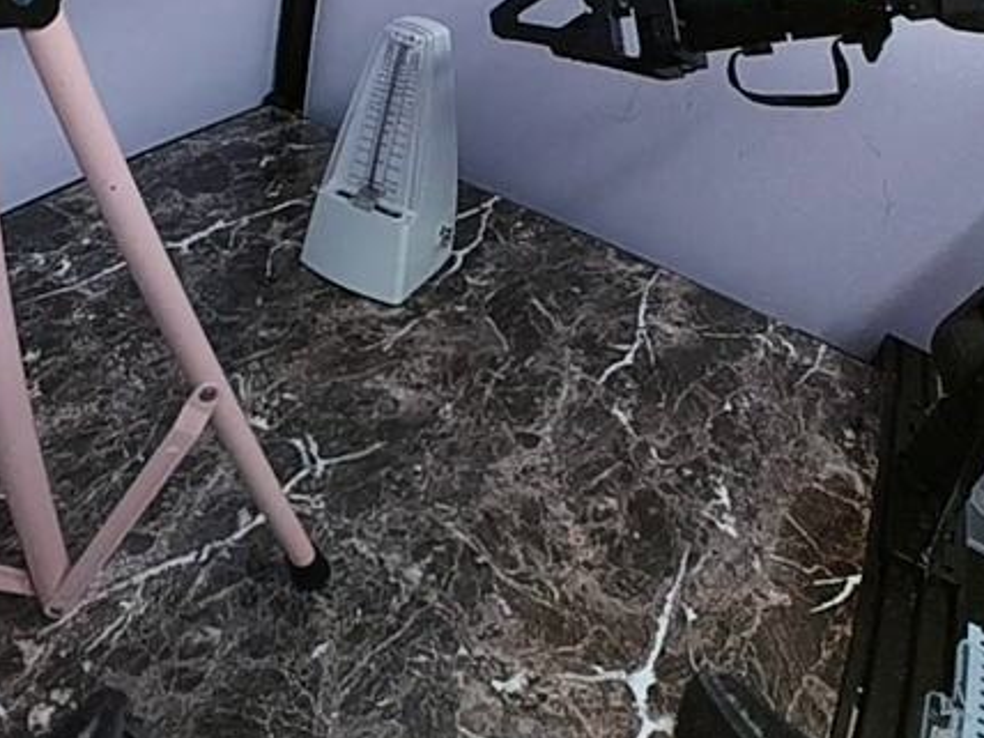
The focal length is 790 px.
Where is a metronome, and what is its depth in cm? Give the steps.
Location: (394, 166)
Edge pixels: (363, 295), (441, 23)
Size in pixels = √((441 − 363)² + (295 − 23)²) = 283 px
Physical size ≈ 20.8 cm
Distance from the camera = focal length × physical size ÷ size in pixels = 790 × 20.8 ÷ 283 = 58.1 cm
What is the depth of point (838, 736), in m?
0.336
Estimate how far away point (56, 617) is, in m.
0.320
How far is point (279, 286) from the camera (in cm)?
59.2
